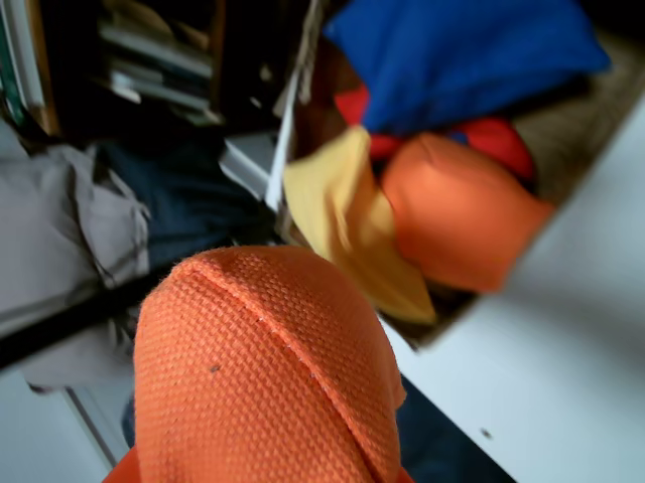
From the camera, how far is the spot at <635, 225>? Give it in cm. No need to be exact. ~21 cm
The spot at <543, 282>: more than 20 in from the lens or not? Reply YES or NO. NO
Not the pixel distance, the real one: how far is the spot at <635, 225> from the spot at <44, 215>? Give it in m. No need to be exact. ~0.95 m
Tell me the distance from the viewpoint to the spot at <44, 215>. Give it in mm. ~747 mm
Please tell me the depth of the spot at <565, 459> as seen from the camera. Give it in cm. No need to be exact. ~30 cm
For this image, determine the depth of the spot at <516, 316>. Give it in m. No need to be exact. ~0.28 m
